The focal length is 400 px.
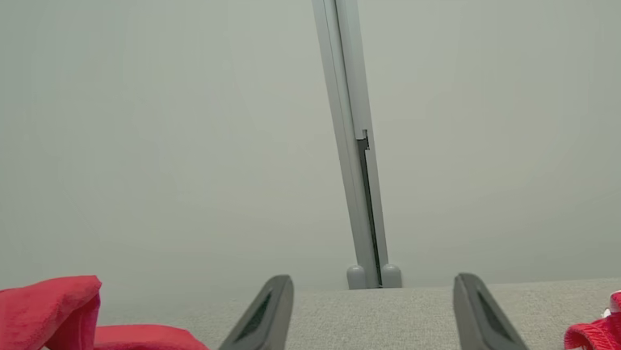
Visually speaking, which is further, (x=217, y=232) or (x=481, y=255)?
(x=217, y=232)

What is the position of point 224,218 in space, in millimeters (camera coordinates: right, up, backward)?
(-176, -92, -842)

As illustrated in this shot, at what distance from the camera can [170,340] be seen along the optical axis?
30.5 cm

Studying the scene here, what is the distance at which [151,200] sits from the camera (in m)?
0.875

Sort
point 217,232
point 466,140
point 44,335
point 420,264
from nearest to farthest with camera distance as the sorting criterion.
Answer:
point 44,335, point 466,140, point 420,264, point 217,232

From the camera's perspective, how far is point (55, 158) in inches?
35.69

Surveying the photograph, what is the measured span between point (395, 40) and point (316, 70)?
140 millimetres

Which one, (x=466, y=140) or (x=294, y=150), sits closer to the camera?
(x=466, y=140)

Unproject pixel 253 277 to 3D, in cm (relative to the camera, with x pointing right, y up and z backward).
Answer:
(-12.5, -22.3, -86.3)

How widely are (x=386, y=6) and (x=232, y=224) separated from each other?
1.610ft

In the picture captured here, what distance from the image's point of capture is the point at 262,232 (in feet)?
2.715

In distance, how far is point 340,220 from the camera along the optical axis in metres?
0.776

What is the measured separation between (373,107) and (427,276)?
0.339 metres

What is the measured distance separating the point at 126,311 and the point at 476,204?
0.573 metres

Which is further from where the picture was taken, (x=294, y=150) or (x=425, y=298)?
(x=294, y=150)

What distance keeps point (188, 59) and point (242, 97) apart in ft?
0.365

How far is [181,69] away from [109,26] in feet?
0.472

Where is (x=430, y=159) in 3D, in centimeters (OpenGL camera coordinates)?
(20.8, 2.8, -69.5)

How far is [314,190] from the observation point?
773 millimetres

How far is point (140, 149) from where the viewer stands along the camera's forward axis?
2.784ft

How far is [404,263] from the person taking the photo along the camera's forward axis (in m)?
0.759

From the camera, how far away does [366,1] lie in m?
0.664

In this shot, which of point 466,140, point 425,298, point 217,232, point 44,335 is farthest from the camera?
point 217,232
